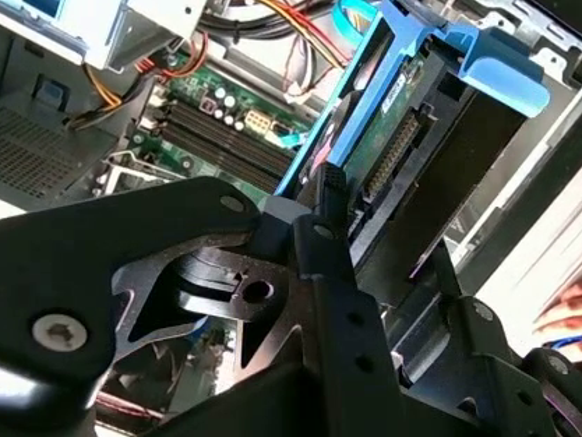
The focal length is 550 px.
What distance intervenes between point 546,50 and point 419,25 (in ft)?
0.574

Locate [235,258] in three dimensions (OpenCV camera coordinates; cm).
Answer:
(-1.1, 0.8, 10.7)

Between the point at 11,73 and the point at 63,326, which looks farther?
the point at 11,73

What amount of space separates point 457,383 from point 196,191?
0.064 m

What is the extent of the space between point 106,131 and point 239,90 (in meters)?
0.122

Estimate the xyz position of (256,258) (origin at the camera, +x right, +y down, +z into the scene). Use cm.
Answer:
(-0.7, 0.8, 10.9)

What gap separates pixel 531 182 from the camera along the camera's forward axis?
0.992 ft

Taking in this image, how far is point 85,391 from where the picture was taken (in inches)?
2.65

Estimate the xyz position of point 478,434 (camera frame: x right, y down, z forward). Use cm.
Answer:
(3.0, 3.5, 8.5)

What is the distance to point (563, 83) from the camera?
298mm

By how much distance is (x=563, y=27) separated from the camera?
0.271 meters

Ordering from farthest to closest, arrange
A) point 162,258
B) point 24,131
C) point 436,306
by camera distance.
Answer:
point 24,131 > point 436,306 > point 162,258

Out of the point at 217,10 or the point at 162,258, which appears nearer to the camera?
the point at 162,258

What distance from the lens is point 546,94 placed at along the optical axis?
0.399ft

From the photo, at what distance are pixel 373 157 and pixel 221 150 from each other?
1.095 ft

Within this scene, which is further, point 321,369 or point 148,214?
point 148,214

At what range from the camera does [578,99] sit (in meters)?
0.286

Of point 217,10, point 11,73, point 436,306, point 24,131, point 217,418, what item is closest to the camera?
point 217,418

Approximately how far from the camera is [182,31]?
29.3cm

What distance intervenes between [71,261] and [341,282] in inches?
1.75

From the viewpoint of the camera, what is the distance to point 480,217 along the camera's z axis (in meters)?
0.332

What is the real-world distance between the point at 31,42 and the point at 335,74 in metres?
0.237

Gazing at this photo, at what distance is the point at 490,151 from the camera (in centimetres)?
13.0
